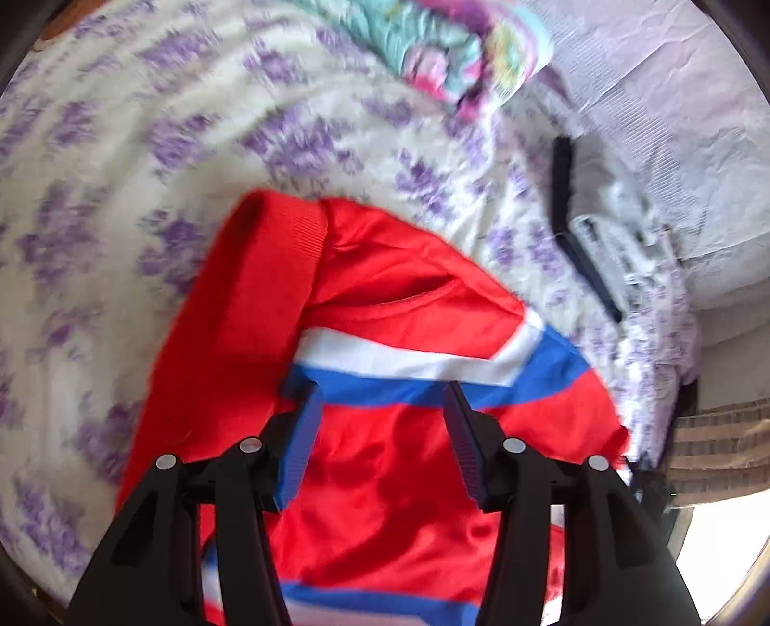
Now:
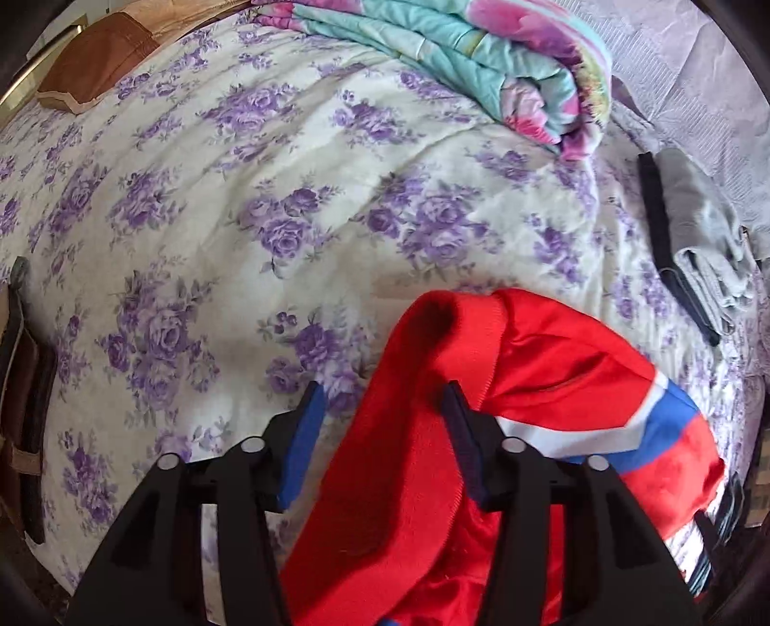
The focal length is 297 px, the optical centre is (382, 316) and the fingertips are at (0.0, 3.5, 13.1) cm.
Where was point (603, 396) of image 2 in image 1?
[456, 322]
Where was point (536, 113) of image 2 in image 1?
[434, 73]
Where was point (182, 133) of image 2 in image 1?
[116, 68]
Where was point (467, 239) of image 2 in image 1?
[328, 161]
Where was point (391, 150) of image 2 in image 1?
[282, 89]
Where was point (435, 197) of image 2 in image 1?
[308, 126]
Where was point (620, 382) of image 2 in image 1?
[477, 311]
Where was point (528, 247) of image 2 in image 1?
[389, 175]
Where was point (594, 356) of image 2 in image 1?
[438, 276]
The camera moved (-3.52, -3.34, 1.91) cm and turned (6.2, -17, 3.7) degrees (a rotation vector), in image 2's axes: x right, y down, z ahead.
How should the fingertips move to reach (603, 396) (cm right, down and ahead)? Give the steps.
Same point in image 1: (456, 322)
Lens distortion: too large to triangulate
Estimated depth ~ 14.3 cm
Right of the camera ~ 13.9 cm
Down from the camera ~ 5.0 cm
Offset = (right, down, depth) - fingertips = (13.9, 5.0, 14.3) - (0.0, 3.5, 13.1) = (13.9, 1.5, 1.2) cm
Would closing now pinch that exact spot? no
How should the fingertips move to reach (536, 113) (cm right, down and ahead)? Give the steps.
Same point in image 1: (434, 73)
Lens distortion: too large to triangulate
Estimated depth ~ 18.1 cm
Right of the camera ~ 13.0 cm
Down from the camera ~ -17.1 cm
Offset = (right, down, depth) - fingertips = (13.0, -17.1, 18.1) - (0.0, 3.5, 13.1) = (13.0, -20.6, 5.0) cm
Would closing now pinch that exact spot? no
